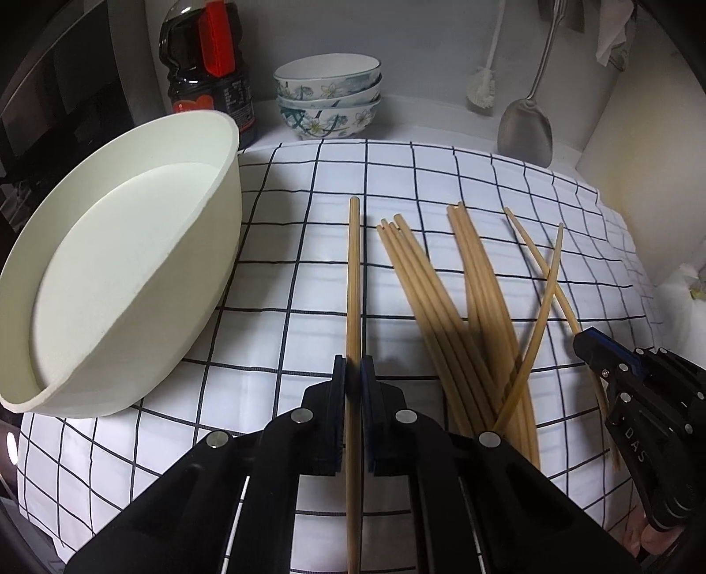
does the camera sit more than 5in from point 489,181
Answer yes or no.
Yes
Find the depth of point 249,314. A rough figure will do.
6in
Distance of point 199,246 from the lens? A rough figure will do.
4in
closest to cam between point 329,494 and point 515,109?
Point 329,494
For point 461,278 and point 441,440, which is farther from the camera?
Point 461,278
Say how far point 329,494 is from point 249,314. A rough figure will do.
5in
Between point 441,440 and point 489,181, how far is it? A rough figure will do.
11in
